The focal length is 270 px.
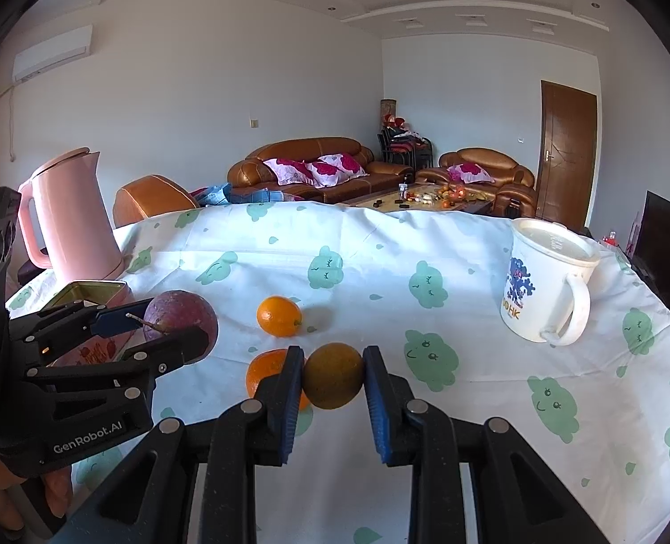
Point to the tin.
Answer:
[91, 288]

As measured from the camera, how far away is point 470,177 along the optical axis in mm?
2795

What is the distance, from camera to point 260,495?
110mm

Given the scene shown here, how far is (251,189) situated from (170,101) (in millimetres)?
1233

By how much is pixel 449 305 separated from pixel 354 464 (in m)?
0.188

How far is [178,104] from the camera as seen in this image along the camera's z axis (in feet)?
6.131

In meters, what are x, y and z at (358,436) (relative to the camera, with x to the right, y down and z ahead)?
(0.015, 0.101, 0.147)

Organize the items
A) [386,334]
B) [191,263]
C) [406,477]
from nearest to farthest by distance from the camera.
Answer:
[406,477] < [386,334] < [191,263]

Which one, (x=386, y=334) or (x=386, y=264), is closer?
(x=386, y=334)

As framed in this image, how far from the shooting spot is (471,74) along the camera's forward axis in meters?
2.840

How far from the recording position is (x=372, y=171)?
3.237 metres

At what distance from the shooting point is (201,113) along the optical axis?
2.077 m

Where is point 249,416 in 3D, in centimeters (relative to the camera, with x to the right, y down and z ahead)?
(-2.5, 4.2, 6.9)

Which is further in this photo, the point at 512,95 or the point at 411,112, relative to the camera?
the point at 411,112

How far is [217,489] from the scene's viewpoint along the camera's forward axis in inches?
1.60

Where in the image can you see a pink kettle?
[72,217]

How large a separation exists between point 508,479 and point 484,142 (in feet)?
13.983

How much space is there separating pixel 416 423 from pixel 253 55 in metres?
3.340

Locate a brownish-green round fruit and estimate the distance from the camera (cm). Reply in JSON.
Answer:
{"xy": [333, 375], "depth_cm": 10.3}

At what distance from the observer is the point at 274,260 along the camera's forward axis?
1.130 feet
